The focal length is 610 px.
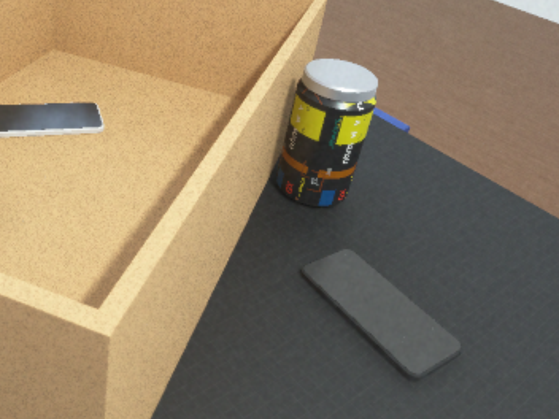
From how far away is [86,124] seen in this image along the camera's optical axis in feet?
2.341

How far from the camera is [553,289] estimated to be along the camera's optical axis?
0.659m

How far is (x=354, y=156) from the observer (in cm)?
66.0

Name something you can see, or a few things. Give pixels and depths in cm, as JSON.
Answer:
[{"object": "jar", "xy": [326, 132], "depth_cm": 62.7}, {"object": "phone", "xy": [381, 315], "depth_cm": 56.6}]

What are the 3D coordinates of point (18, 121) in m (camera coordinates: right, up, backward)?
(-0.312, 0.104, -0.690)

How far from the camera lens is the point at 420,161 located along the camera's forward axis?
81.8 cm

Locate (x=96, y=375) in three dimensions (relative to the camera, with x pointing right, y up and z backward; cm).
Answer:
(-9.0, -8.1, -29.8)

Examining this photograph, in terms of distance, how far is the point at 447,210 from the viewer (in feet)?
2.418

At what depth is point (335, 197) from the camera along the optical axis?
68.2 centimetres

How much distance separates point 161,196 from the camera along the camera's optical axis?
2.116 feet

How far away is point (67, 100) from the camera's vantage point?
76.6cm

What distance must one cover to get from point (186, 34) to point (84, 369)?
0.613 metres

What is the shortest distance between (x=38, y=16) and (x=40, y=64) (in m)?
0.068
